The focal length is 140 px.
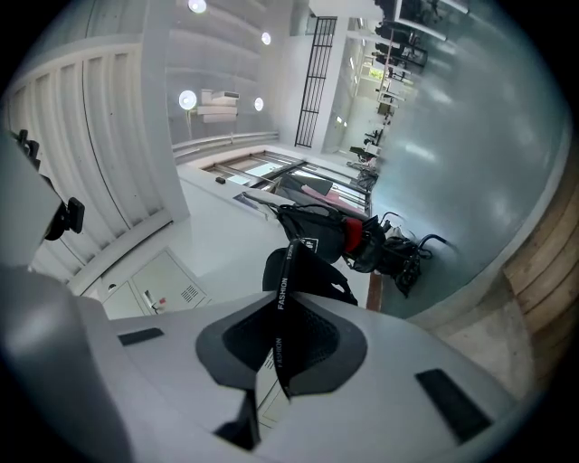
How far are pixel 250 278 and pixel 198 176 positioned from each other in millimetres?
2490

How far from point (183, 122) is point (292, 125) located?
4.883 meters

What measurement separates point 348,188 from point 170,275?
4469 mm

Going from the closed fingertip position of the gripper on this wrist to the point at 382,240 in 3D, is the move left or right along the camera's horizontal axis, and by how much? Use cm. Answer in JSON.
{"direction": "right", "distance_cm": 64.9}

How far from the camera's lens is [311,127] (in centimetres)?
551.3

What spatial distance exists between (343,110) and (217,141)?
6.754m

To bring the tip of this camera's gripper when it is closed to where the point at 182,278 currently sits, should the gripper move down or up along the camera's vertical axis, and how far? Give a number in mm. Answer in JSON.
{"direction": "down", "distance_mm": 218}

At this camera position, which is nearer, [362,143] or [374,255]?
[374,255]

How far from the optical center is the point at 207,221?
1.605 metres

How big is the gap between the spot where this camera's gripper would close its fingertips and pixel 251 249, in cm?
134.1

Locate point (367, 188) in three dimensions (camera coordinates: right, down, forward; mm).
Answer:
(2660, -1227, 3938)

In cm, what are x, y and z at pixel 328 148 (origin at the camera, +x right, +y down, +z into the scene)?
(233.8, -416.1, 656.2)

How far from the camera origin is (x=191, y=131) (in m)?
3.276

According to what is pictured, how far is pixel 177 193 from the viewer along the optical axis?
1.371 meters

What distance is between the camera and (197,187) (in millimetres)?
2193

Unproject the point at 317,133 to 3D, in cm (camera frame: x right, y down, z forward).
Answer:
(151.1, -427.9, 549.0)

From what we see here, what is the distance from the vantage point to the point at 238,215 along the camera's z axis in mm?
1763

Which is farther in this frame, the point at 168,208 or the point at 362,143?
the point at 362,143

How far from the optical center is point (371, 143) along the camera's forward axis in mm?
7102

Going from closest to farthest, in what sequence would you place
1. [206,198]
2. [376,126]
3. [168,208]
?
1. [168,208]
2. [206,198]
3. [376,126]

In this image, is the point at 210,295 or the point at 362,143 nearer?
the point at 210,295

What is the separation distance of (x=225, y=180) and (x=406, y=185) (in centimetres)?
306.3

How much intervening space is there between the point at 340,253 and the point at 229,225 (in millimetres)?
1330

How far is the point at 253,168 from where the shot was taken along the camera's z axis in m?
4.243

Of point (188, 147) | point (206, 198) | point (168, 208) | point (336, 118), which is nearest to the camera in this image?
point (168, 208)

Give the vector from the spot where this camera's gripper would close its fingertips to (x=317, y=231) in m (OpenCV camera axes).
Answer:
(0.184, -0.029, 0.637)

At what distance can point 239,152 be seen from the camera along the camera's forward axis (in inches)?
184.65
